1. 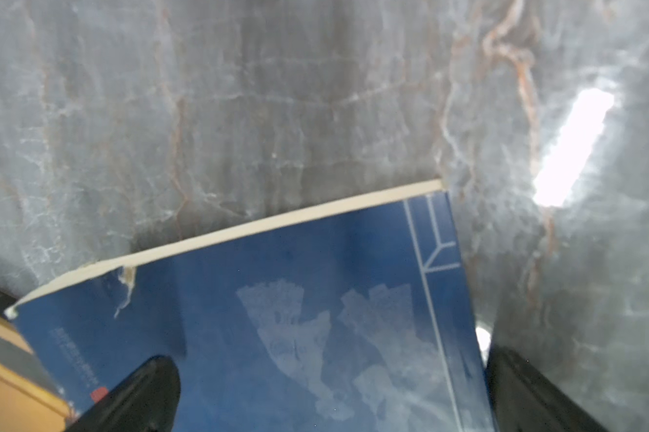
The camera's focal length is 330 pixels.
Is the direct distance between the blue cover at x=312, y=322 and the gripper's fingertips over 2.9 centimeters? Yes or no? no
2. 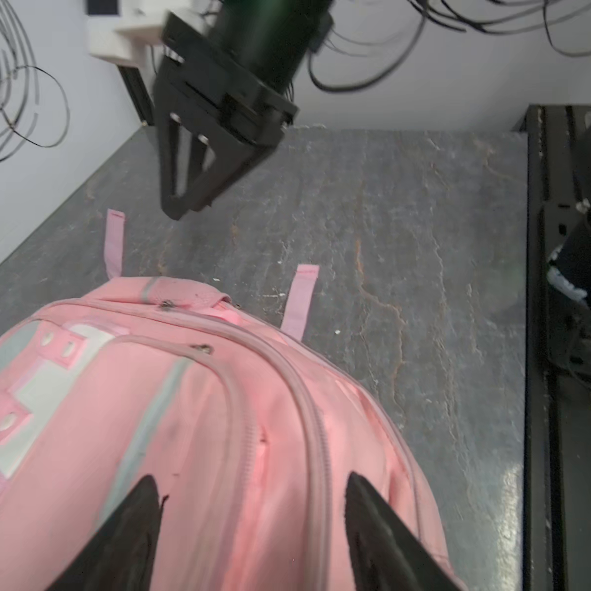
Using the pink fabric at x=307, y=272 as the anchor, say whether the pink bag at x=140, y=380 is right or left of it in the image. left
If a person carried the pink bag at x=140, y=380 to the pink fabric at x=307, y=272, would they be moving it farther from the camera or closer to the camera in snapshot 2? farther
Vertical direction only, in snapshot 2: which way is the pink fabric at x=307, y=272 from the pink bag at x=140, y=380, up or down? up
